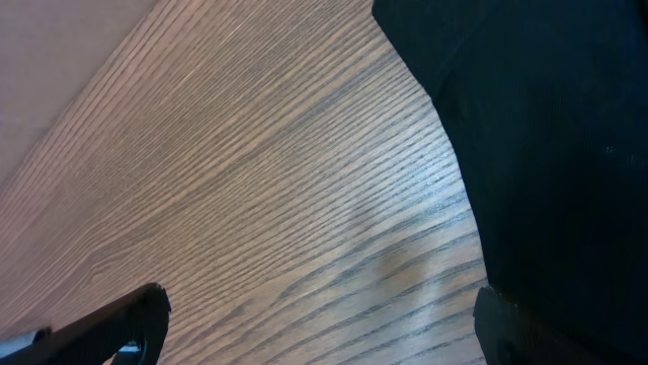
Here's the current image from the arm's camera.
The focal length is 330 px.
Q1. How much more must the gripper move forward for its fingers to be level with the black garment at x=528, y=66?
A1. 7.9 cm from the fingertips.

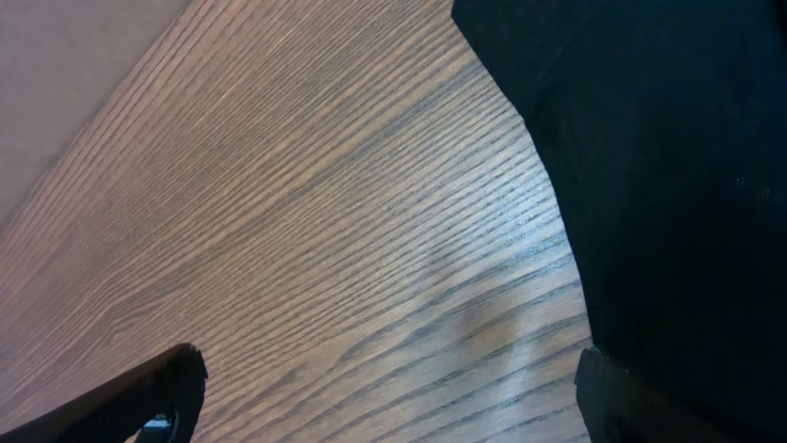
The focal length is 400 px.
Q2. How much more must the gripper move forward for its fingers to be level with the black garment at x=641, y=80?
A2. 8.1 cm from the fingertips.

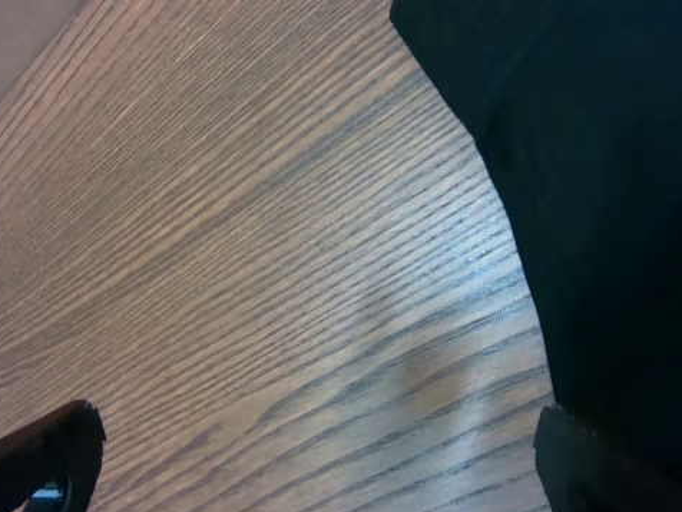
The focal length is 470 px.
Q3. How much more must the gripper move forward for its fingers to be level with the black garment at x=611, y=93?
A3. 7.4 cm from the fingertips.

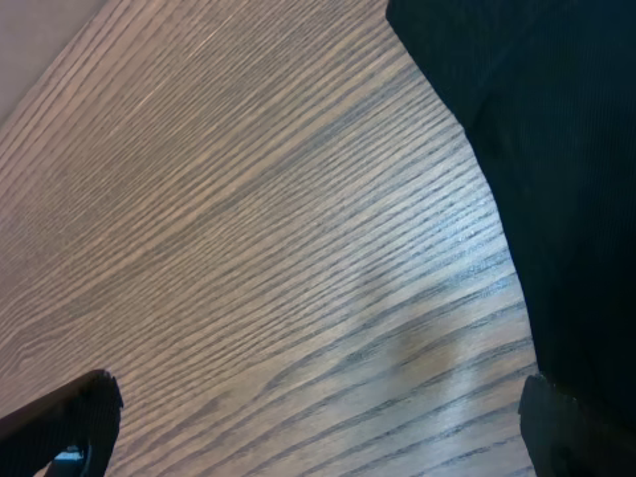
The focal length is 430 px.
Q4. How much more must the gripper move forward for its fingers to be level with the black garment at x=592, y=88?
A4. 7.9 cm from the fingertips.

